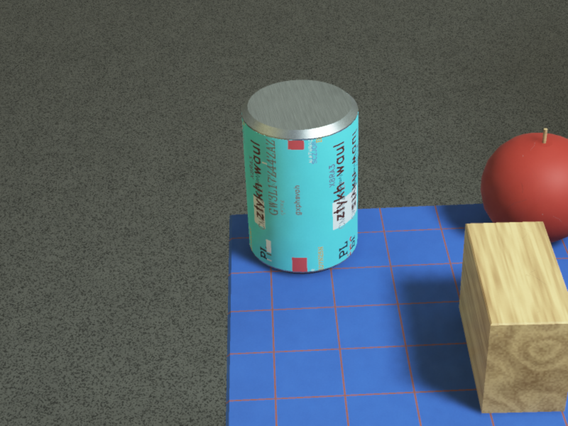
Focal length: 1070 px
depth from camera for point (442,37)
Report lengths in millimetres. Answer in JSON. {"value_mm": 3074}
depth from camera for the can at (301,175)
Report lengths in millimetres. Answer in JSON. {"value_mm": 660}
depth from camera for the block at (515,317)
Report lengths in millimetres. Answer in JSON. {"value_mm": 564}
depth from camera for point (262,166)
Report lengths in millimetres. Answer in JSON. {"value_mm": 667}
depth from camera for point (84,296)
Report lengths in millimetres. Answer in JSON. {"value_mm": 2142}
